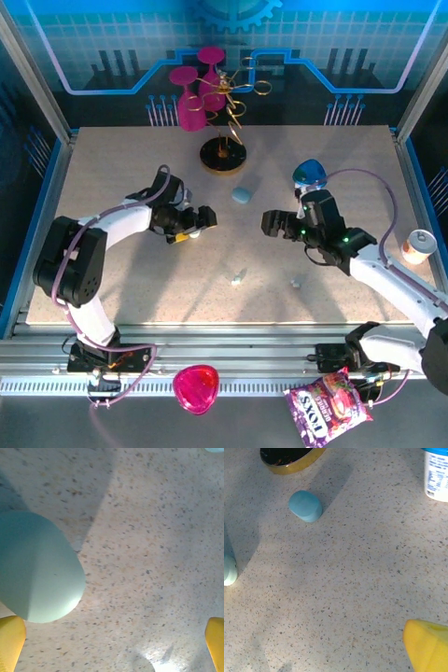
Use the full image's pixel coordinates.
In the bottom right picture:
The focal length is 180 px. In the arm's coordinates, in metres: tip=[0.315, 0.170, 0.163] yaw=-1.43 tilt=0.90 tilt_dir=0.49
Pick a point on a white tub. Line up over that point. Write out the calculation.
White tub: pixel (441, 471)
Where the gripper would land: (360, 630)
Offset right in the image ≈ 0.106 m
Offset up in the image ≈ 0.148 m
Image right, in the arm's axes = (cos(yaw), sin(yaw)) = (cos(-1.43), sin(-1.43)) = (0.140, -0.990)
Image up, in the arm's axes = (-sin(yaw), cos(yaw)) = (0.990, 0.140)
Move = offset right × image right + offset up × image up = 0.106 × (0.140, -0.990) + 0.148 × (0.990, 0.140) = (0.161, -0.084) m
Goal = tip + move = (0.315, 0.170) + (0.161, -0.084) = (0.476, 0.086) m
Length of the move = √(0.161² + (-0.084)²) = 0.182 m
Lined up before moving (within 0.02 m)? 0.182 ≥ 0.02, so no
